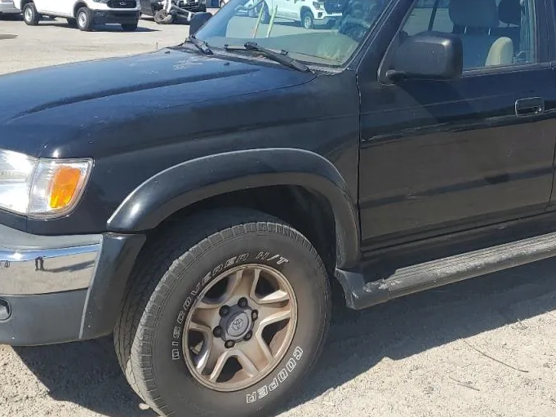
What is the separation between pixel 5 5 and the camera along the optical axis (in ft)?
93.6

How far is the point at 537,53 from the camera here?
4.11 meters

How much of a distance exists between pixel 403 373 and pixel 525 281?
59.7 inches

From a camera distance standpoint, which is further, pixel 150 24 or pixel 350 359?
pixel 150 24

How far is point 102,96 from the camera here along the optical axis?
3399mm

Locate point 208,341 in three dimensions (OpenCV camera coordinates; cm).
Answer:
(-28, 55, 340)

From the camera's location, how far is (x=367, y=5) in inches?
150

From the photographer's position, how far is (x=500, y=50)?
4.06 m

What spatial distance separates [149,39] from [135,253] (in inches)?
815

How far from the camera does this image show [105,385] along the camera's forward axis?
383 centimetres

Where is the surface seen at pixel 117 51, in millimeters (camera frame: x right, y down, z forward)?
(-3756, -3705, 19182)

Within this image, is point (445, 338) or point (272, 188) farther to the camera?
point (445, 338)

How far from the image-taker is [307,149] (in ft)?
11.1

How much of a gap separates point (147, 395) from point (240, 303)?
0.52m

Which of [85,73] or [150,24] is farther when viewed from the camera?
[150,24]

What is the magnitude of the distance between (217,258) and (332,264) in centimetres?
73

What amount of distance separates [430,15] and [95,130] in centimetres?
177

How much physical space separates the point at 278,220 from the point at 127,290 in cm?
68

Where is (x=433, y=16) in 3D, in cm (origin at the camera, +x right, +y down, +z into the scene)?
(77, -95, 391)

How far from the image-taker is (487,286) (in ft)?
16.3

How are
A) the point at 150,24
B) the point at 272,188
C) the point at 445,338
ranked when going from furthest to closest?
the point at 150,24
the point at 445,338
the point at 272,188

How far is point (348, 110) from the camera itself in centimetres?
351

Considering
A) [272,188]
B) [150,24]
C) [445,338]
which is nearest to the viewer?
[272,188]
